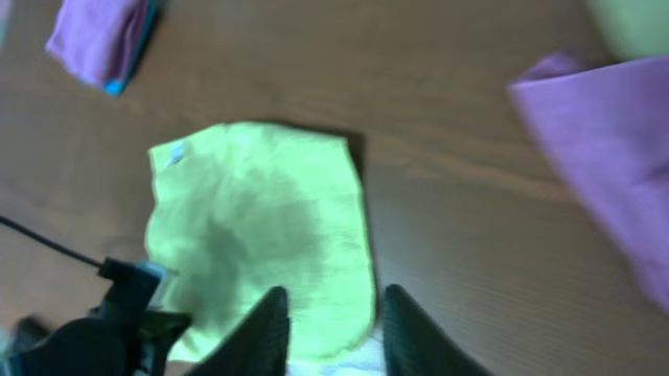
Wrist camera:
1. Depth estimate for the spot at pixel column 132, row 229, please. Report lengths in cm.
50.5 cm
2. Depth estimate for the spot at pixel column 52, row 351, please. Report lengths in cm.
23.0 cm
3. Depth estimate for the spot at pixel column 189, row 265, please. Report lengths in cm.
44.8 cm
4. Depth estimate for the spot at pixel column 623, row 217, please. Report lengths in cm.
25.8 cm
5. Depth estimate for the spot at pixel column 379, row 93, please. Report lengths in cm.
36.5 cm
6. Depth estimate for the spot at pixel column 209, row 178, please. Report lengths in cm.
45.1 cm
